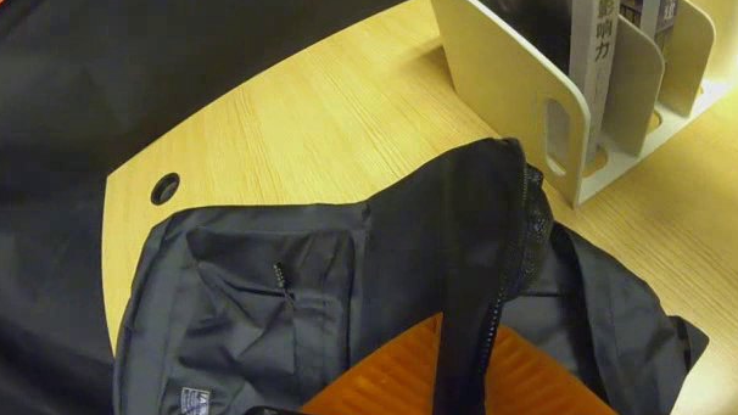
- Guess how far the spot at pixel (678, 327) is from the lens.
- Approx. 196 mm
- Guess how far the spot at pixel (251, 94) is from the lens.
- Approx. 536 mm
- Guess how far the spot at pixel (715, 12) is from the lens.
- Approx. 211 mm
- Guess how far the spot at pixel (256, 152) is from the lens.
- Approx. 459 mm
- Guess how far the spot at pixel (158, 73) is from the lens.
- Approx. 479 mm
- Guess how far the spot at pixel (255, 314) is from the lens.
- Approx. 302 mm
- How far are the spot at pixel (678, 327) and the spot at pixel (710, 366) from each other?
- Approx. 48 mm
- How far does the spot at pixel (710, 366) lie from the point of view of this shot?
- Approx. 176 mm
